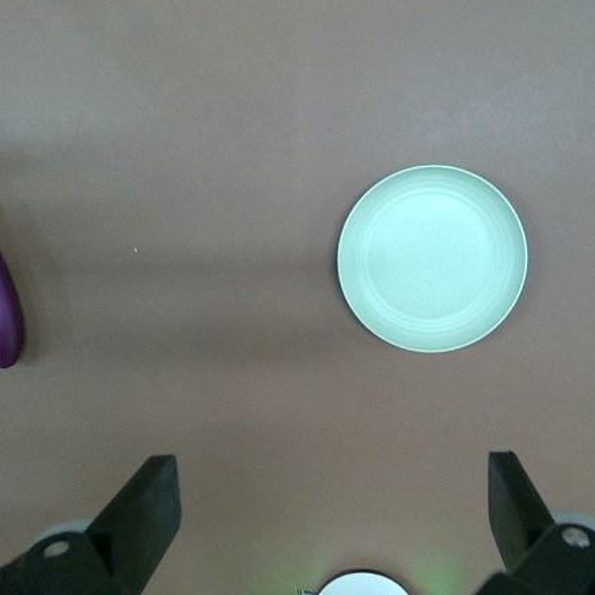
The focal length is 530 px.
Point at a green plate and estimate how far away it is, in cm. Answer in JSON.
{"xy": [432, 257], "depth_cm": 63.4}
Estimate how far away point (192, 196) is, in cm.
64.4
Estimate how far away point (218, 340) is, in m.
0.674
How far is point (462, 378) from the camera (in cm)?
66.6
